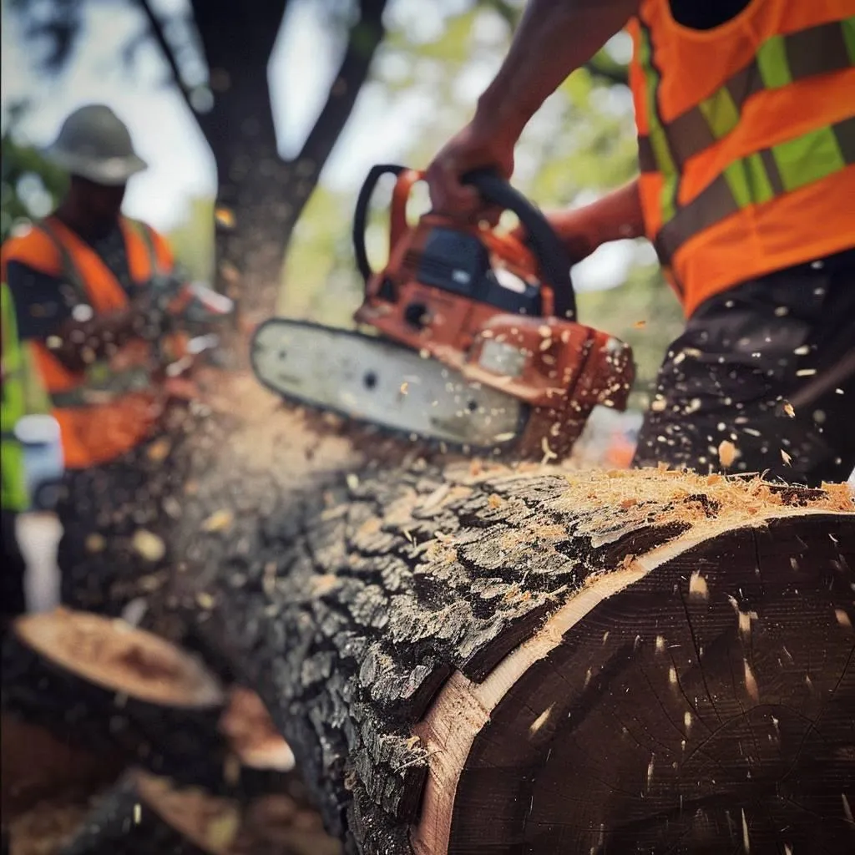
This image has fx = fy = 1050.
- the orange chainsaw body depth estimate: 1.47 m
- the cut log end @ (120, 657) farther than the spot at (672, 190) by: 0.59 m
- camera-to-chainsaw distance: 1.53 m
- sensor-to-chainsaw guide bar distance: 1.57 m
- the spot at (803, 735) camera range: 1.07 m
